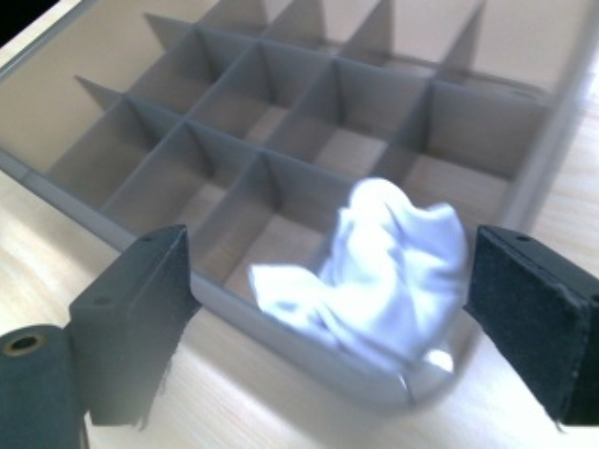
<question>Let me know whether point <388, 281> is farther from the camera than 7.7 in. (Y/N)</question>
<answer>N.</answer>
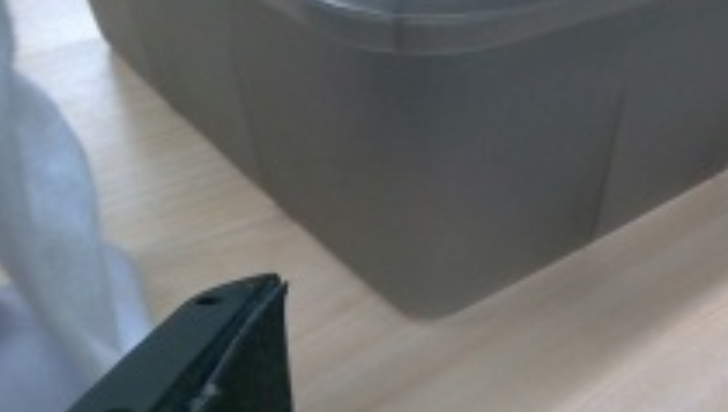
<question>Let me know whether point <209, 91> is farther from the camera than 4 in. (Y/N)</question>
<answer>Y.</answer>
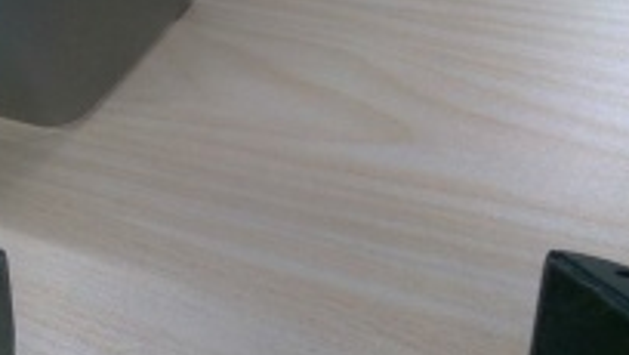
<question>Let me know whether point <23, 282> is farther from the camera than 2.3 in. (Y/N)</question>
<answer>Y.</answer>
